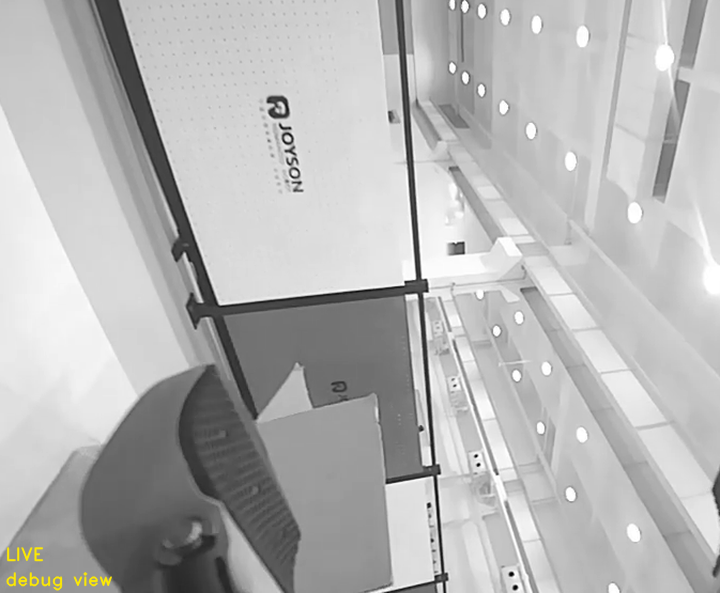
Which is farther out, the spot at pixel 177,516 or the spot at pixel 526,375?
The spot at pixel 526,375 is further away.
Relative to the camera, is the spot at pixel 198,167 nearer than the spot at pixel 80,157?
no
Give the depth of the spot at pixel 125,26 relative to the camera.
The spot at pixel 125,26 sits about 2.25 metres away.
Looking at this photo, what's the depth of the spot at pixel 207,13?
Looks like 2.23 metres.
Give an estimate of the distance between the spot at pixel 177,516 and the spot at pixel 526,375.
I'd say 7.34 metres.
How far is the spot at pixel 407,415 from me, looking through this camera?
It's about 3.29 metres away.
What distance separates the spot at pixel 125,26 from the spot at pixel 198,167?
Best guess: 0.54 metres.
